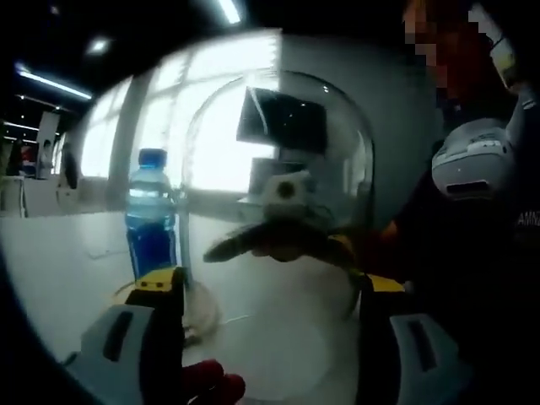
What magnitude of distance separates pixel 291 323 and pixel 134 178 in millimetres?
272

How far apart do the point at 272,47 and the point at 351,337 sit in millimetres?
2198

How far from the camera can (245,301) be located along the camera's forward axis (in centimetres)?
25.3

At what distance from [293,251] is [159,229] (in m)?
0.180

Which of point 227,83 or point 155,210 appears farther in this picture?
point 227,83

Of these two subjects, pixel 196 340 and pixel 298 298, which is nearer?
pixel 196 340

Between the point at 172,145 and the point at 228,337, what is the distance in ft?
6.301

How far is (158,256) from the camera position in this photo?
16.7cm

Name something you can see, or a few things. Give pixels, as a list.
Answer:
- white table (59, 261)

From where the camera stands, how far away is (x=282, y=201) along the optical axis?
270 millimetres

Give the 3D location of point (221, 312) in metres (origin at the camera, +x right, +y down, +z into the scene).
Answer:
(-0.078, 0.170, 0.214)

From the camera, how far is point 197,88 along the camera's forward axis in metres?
1.576

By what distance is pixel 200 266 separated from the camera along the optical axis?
1.202 feet

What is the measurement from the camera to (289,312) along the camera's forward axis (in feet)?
0.753

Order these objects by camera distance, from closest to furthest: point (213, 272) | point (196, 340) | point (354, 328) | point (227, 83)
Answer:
point (196, 340) < point (354, 328) < point (213, 272) < point (227, 83)

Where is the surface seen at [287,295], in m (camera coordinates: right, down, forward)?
(0.022, 0.175, 0.281)

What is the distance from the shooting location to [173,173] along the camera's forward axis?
1621 mm

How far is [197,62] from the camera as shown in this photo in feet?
5.183
